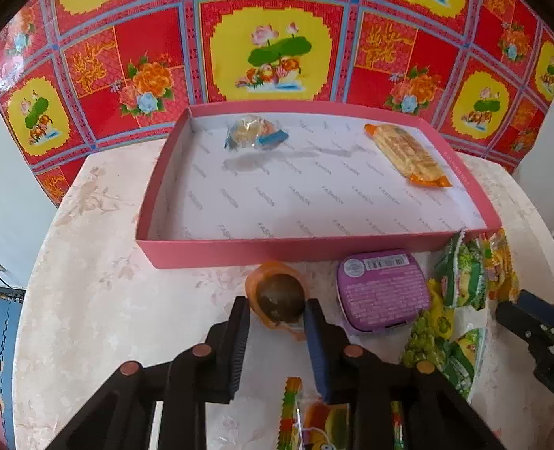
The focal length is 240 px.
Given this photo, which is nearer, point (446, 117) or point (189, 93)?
point (189, 93)

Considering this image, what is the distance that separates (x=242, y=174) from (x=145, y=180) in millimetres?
91

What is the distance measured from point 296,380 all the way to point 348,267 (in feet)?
0.225

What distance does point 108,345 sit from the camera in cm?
10.6

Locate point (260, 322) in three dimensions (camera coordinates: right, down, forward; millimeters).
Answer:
(-9, 54, 125)

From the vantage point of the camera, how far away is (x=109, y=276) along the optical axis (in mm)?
135

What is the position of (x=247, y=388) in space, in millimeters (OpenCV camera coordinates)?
(-15, 83, 102)

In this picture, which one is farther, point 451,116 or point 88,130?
point 451,116

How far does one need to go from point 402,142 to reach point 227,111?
18.2cm

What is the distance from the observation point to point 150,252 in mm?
125

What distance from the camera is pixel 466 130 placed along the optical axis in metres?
0.254

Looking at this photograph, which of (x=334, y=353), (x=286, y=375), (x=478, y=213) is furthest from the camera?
(x=478, y=213)

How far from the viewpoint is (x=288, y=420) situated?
0.084 metres

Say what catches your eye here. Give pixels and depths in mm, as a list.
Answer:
- red cloth (273, 52): 188 mm

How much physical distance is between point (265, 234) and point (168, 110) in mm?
179

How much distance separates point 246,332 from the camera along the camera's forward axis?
0.103 meters

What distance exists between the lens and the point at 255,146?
0.223m

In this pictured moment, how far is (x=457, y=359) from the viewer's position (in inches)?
3.38
